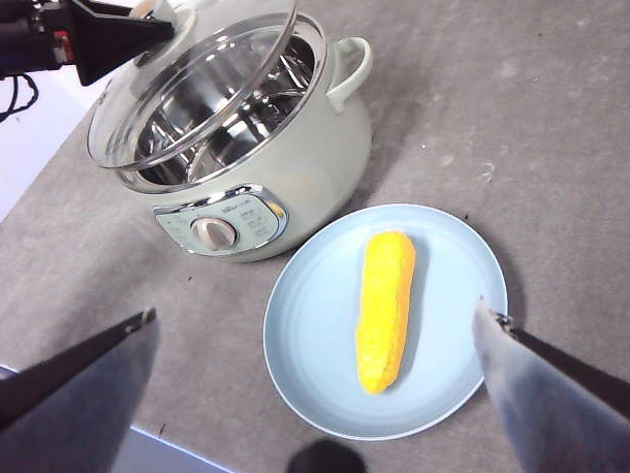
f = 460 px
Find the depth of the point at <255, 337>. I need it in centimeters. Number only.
43.1
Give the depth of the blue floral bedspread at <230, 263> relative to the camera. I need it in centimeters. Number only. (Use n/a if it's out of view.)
n/a
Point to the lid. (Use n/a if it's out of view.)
<198, 68>
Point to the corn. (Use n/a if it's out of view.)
<385, 308>
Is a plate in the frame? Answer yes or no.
yes
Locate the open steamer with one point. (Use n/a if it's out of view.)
<291, 170>
